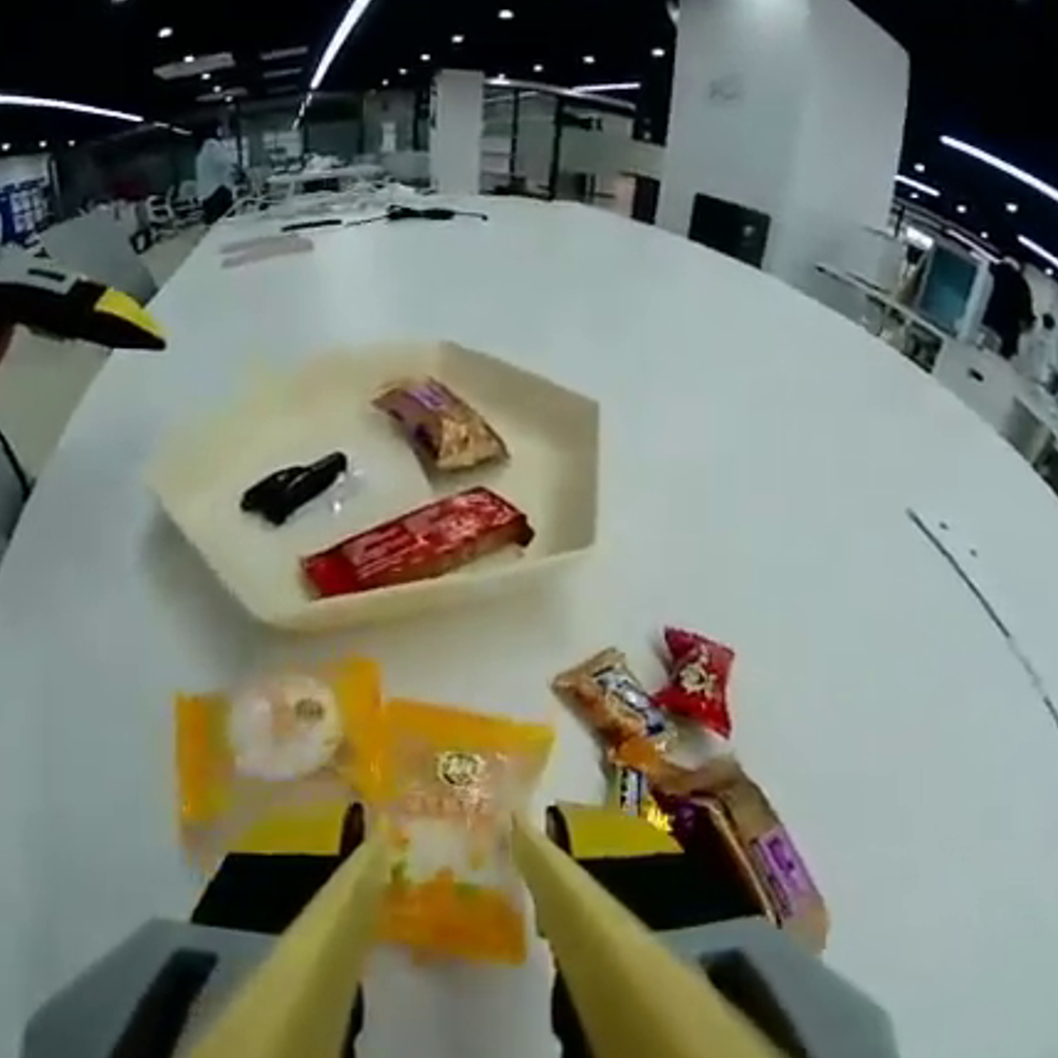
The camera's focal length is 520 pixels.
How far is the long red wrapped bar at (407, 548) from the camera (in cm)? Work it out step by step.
True span ≈ 8.8 cm
Edges: (308, 581), (519, 511)
Apparent span = √((519 − 308)² + (581 − 511)²) = 222 px
Distance = focal length × true span ÷ apparent span = 520 × 8.8 ÷ 222 = 20.6 cm
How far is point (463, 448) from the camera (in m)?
0.244
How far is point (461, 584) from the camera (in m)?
0.170
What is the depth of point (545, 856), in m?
0.082
